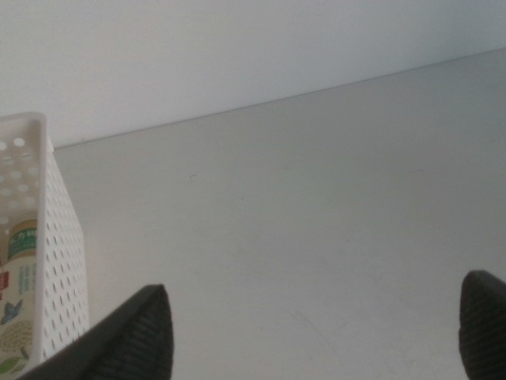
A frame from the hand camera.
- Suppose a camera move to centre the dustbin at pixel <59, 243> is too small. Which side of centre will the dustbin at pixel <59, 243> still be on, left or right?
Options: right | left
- left
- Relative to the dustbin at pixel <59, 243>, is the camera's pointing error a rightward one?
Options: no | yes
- yes
